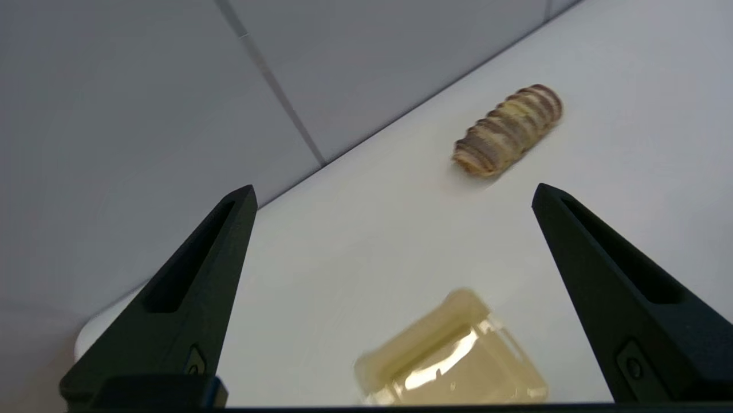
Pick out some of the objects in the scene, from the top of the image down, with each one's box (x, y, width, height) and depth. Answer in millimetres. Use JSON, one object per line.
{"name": "brown striped pastry", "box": [452, 84, 110, 93], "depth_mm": 433}
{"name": "beige plastic container", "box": [354, 289, 193, 116], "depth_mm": 384}

